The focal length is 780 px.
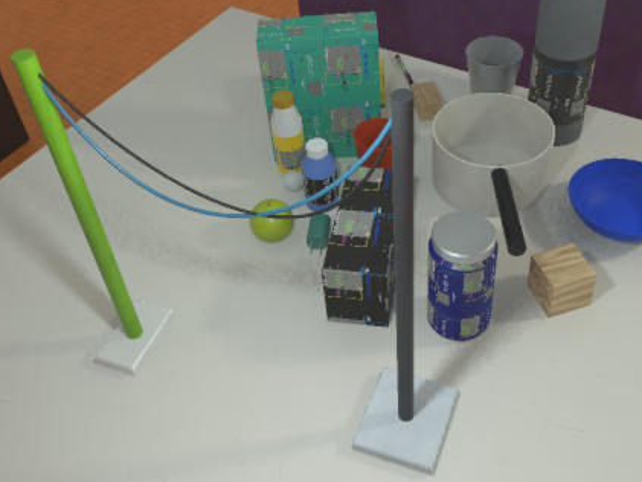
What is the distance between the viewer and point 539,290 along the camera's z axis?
965 millimetres

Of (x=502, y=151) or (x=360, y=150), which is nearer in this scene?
(x=360, y=150)

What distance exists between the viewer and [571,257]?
95.0 cm

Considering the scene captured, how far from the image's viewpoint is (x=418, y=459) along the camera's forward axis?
82.9cm

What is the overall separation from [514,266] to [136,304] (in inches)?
19.54

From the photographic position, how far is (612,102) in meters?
1.496

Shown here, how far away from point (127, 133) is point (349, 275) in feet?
1.856

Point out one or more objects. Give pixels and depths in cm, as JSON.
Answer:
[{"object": "pot", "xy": [493, 144], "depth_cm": 119.2}, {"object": "bottle", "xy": [287, 133], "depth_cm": 110.8}, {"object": "jar", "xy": [461, 275], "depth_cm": 85.5}, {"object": "cup", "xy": [493, 55], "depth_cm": 126.6}]

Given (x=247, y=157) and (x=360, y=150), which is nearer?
(x=360, y=150)

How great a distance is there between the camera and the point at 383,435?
85.3 cm

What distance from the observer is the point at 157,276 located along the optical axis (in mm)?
1063

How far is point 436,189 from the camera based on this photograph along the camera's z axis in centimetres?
112.9

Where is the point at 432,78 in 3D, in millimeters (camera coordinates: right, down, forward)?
(194, -282, 1333)

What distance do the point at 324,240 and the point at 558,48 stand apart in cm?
42.3

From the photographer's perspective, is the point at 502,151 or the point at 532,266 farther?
the point at 502,151

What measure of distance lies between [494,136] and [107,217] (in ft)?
1.960

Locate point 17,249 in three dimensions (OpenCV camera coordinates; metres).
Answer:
(-0.433, 0.011, 1.122)

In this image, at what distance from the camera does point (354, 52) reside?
1.067m
